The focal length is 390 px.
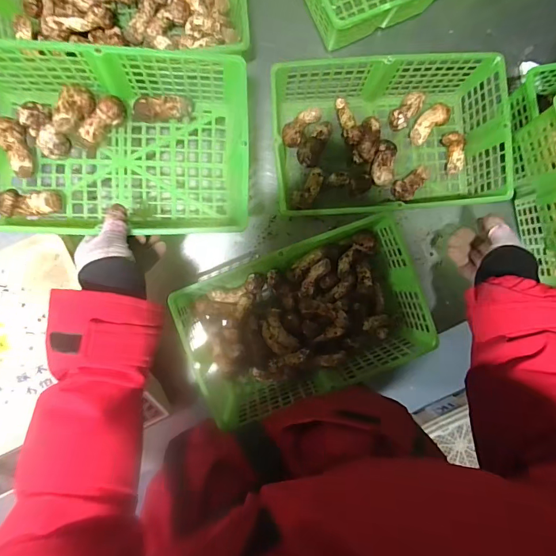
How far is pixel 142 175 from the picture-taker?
541 mm

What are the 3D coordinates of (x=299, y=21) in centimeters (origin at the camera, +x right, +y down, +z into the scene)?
(3.7, -44.3, 66.7)

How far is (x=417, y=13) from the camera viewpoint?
650 mm

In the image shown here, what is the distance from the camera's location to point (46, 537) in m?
0.285

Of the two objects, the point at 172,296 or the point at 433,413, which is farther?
the point at 433,413

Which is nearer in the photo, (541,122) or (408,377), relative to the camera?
(541,122)

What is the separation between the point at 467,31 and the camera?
2.216 ft

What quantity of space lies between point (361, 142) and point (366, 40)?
0.204 metres

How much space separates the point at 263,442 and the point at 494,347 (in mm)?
278

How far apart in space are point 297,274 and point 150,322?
27.2cm

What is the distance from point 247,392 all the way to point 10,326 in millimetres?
343

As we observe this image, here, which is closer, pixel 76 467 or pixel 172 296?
pixel 76 467

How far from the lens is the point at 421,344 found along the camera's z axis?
1.872 ft

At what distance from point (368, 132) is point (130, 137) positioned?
1.173ft

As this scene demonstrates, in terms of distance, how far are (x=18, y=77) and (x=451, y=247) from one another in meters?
0.621

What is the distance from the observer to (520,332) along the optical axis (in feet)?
1.379

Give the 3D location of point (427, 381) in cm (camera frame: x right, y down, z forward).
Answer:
(48.4, 33.6, 125.0)

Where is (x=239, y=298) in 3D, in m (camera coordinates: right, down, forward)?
(-0.061, 0.032, 0.603)

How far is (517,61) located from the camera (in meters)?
0.682

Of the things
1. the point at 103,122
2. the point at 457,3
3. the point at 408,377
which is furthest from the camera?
the point at 408,377

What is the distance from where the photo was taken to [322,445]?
400 mm

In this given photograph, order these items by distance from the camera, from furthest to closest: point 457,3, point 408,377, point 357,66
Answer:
point 408,377 → point 457,3 → point 357,66

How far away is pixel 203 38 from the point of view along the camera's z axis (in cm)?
61.4
